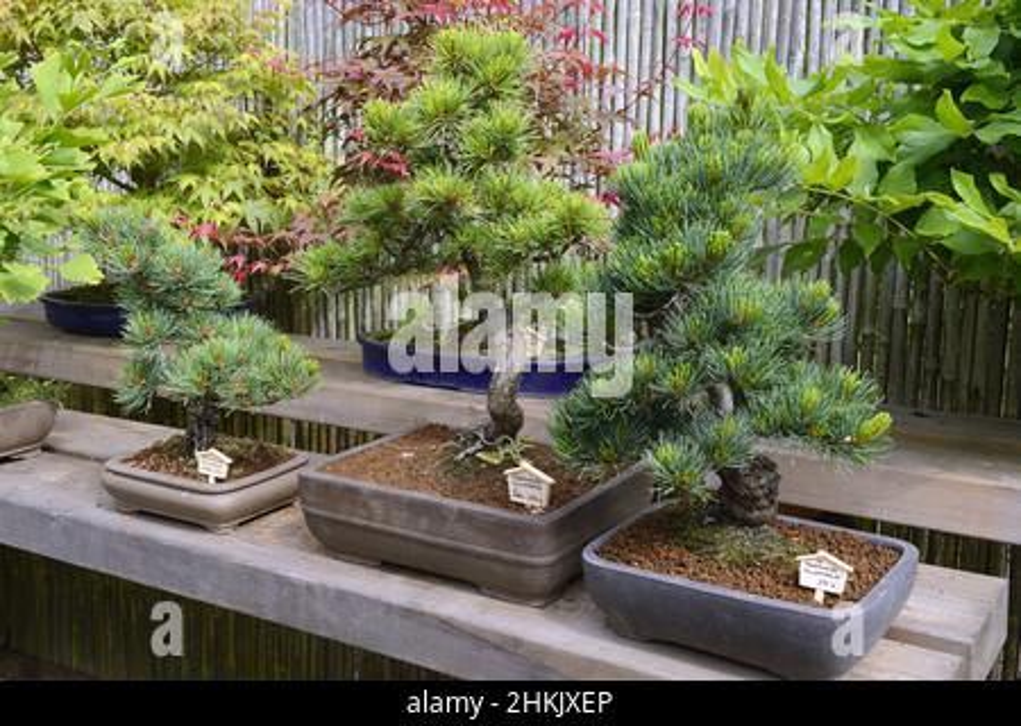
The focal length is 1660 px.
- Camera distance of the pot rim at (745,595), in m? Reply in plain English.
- Around 1.82 m.
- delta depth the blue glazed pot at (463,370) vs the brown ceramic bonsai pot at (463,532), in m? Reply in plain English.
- Just about 0.64 m.
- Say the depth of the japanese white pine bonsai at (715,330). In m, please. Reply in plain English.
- 1.88 m.
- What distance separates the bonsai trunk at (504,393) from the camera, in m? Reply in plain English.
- 2.20 m, roughly.
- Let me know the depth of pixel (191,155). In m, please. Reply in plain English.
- It's roughly 3.16 m from the lens.
